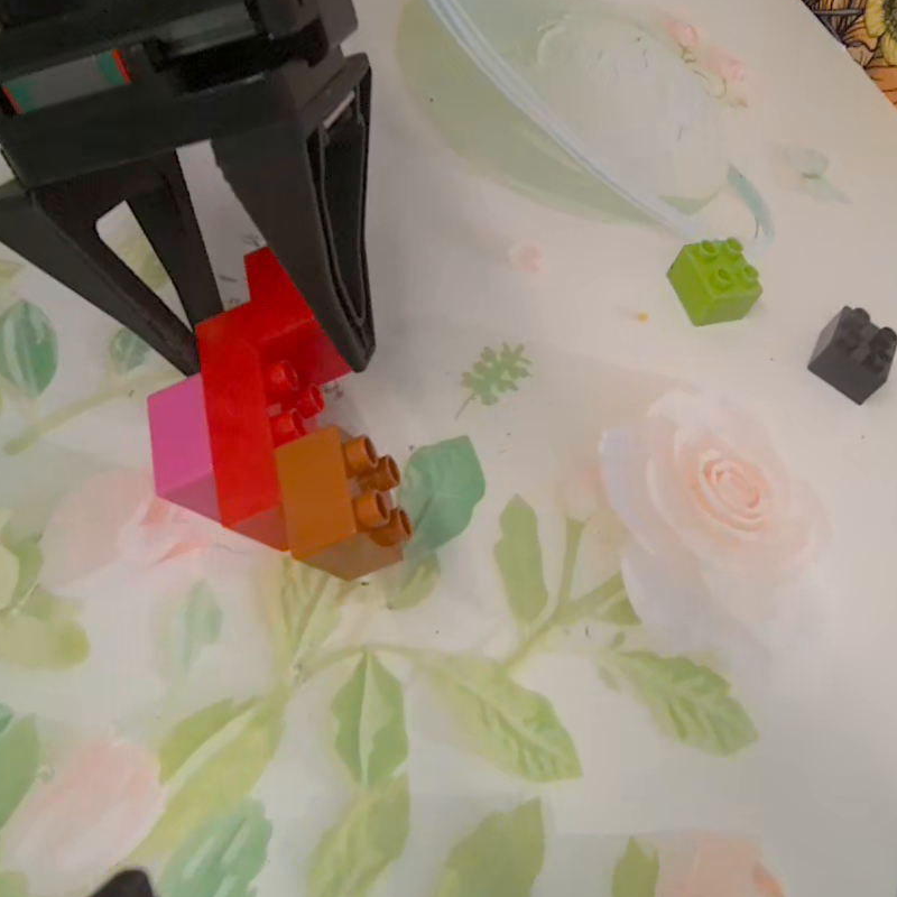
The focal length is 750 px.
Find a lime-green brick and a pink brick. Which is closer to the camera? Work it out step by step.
Lime-green brick: pixel (709, 274), depth ~ 35.1 cm
Pink brick: pixel (185, 483), depth ~ 20.5 cm
Comparison: 20.5 < 35.1
Closer: pink brick
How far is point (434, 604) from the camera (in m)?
0.257
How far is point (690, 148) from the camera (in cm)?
42.5
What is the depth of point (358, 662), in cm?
24.0
